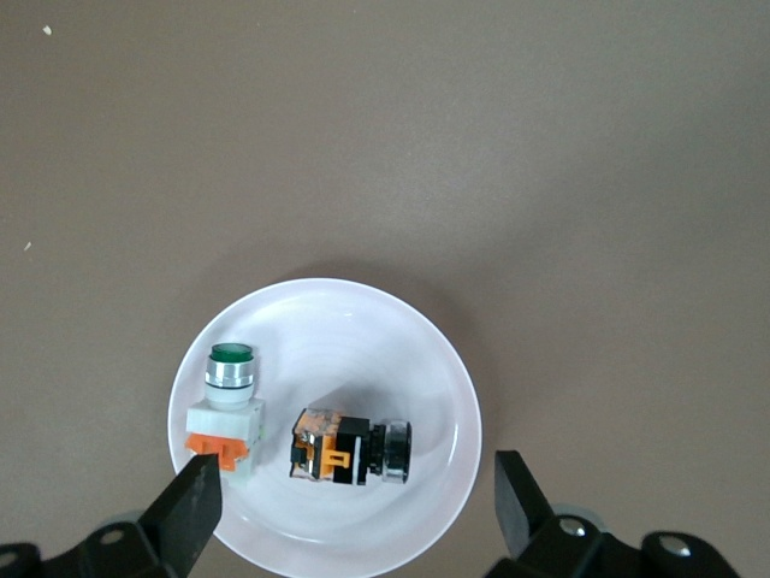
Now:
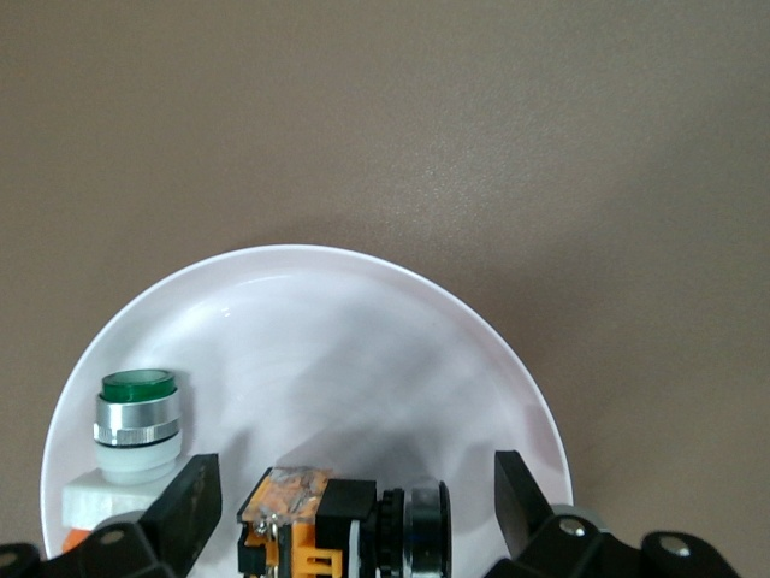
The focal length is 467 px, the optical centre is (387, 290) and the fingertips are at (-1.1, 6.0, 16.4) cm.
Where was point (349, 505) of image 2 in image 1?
[355, 429]
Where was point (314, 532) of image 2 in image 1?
[335, 442]
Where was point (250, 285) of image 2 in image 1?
[299, 299]
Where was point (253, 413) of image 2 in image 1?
[296, 375]
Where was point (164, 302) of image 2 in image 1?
[249, 304]
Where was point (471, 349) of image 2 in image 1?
[431, 346]
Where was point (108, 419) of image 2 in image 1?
[215, 371]
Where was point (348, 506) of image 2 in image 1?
[354, 430]
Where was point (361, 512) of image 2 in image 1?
[362, 433]
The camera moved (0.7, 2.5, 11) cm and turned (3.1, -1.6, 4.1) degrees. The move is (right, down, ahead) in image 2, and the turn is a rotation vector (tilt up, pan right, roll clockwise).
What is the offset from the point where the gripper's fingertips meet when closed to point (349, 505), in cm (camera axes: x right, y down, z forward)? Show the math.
In image 1: (355, 429)
Lens distortion: small
With the camera's turn undone = (355, 429) rotated by (-3.1, 1.6, -4.1) degrees = (379, 458)
Shift in y = 458 − 505 = -47 px
Pixels from centre = 458 − 290 = 168 px
Depth = (focal length × move down − pixels from centre × move ahead) ÷ shift = (467 × 2.5 − 168 × 11) ÷ (-47) = (1167.5 − 1848) ÷ (-47) = -680.5 ÷ (-47) = 14.5 cm
Right of the camera = (x − centre x) × depth ÷ focal length = (349 − 387) × 14.5 ÷ 467 = -1.2 cm
Down from the camera = (y − centre y) × depth ÷ focal length = (505 − 290) × 14.5 ÷ 467 = 6.7 cm
From the fingertips = (right, down, depth) − fingertips = (-1.2, 6.7, 14.5) − (-1.1, 6.0, 16.4) = (-0.1, 0.7, -1.9) cm
If I closed now, would that point be between the fingertips? yes
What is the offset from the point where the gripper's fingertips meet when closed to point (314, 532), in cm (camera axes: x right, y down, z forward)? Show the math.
In image 1: (335, 442)
Lens distortion: small
With the camera's turn undone = (335, 442) rotated by (-3.1, 1.6, -4.1) degrees = (359, 473)
Shift in y = 473 − 532 = -59 px
Pixels from centre = 473 − 290 = 183 px
Depth = (focal length × move down − pixels from centre × move ahead) ÷ shift = (467 × 2.5 − 183 × 11) ÷ (-59) = (1167.5 − 2013) ÷ (-59) = -845.5 ÷ (-59) = 14.3 cm
Right of the camera = (x − centre x) × depth ÷ focal length = (314 − 387) × 14.3 ÷ 467 = -2.2 cm
Down from the camera = (y − centre y) × depth ÷ focal length = (532 − 290) × 14.3 ÷ 467 = 7.4 cm
From the fingertips = (right, down, depth) − fingertips = (-2.2, 7.4, 14.3) − (-1.1, 6.0, 16.4) = (-1.1, 1.4, -2.1) cm
If I closed now, would that point be between the fingertips? maybe
